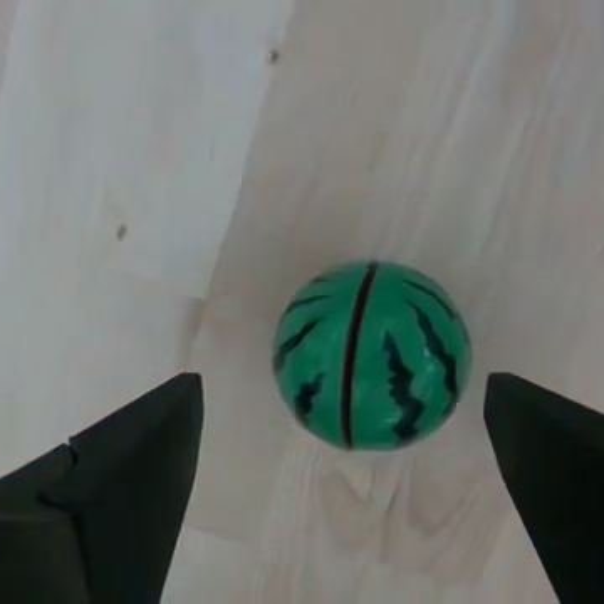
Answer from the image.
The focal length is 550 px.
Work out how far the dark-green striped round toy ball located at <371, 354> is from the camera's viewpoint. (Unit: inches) about 6.1 in
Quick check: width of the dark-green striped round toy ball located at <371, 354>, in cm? about 6.1 cm
